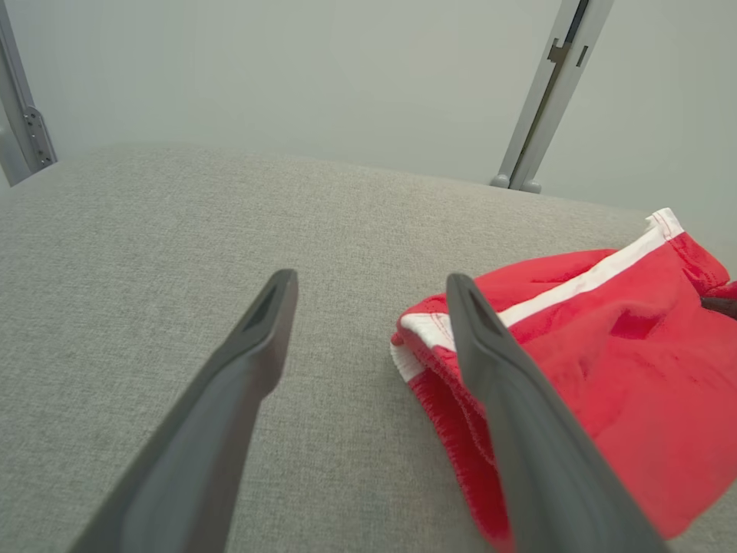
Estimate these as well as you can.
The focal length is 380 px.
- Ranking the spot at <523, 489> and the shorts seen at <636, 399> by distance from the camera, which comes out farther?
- That would be the shorts seen at <636, 399>.
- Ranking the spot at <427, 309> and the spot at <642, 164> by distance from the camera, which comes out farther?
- That would be the spot at <642, 164>.
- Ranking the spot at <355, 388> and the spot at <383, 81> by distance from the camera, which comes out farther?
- That would be the spot at <383, 81>.
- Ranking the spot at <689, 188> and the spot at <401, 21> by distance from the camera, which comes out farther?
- That would be the spot at <689, 188>.
